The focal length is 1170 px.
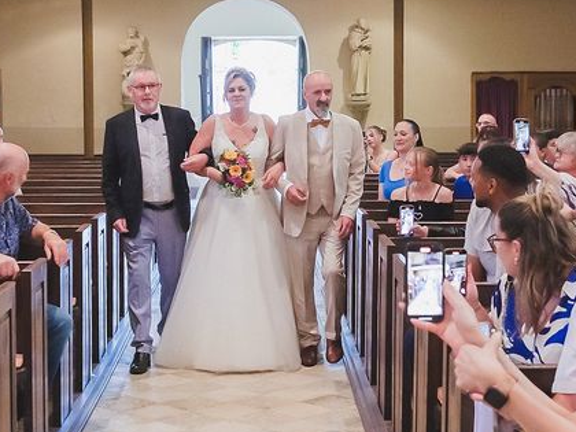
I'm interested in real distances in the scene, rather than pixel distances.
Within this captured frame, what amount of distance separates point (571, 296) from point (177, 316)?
3925 mm

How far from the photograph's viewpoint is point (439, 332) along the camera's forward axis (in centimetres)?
287

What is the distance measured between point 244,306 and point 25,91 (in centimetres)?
1044

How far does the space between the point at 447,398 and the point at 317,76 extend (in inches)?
137

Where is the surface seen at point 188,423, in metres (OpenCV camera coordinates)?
(-0.50, 1.04, 5.85)

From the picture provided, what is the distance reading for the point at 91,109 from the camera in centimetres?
1632

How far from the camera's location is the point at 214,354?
6.85 metres

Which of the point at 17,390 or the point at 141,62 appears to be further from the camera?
the point at 141,62

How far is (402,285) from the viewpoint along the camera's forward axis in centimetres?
491

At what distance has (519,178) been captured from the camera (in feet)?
14.9

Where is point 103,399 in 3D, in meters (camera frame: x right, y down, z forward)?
(-1.00, 1.00, 6.32)

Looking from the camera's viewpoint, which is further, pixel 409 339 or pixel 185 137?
pixel 185 137

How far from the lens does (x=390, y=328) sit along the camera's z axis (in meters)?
5.68

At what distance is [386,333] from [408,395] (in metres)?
0.71

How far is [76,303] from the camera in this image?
6258 mm

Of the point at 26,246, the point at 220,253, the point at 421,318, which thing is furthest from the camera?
the point at 220,253

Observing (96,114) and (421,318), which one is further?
(96,114)

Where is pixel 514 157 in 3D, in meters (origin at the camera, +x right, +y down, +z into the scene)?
(0.88, -0.23, 4.58)

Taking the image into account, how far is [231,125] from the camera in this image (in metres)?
7.08

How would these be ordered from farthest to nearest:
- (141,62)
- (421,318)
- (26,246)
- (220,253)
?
(141,62)
(220,253)
(26,246)
(421,318)

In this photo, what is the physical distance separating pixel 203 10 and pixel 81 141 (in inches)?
100

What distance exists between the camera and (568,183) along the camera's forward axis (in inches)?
215

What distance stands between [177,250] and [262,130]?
0.89 metres
